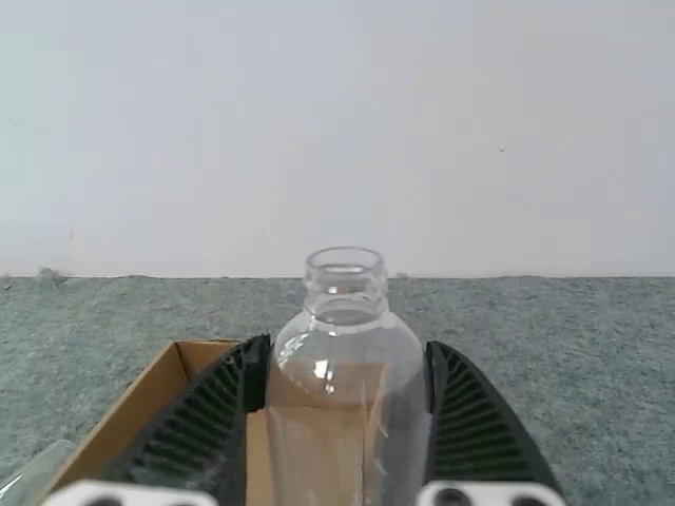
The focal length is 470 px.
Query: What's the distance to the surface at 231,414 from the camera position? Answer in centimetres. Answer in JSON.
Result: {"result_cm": 9.7}
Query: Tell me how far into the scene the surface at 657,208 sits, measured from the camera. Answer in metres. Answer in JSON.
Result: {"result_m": 0.444}
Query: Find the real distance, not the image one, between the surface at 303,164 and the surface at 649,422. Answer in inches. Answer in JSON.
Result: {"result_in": 13.8}
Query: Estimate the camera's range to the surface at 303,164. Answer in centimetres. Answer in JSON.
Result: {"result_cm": 47.2}
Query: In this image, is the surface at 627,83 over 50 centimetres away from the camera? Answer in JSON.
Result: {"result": false}
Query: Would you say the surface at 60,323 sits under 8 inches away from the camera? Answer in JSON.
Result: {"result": false}
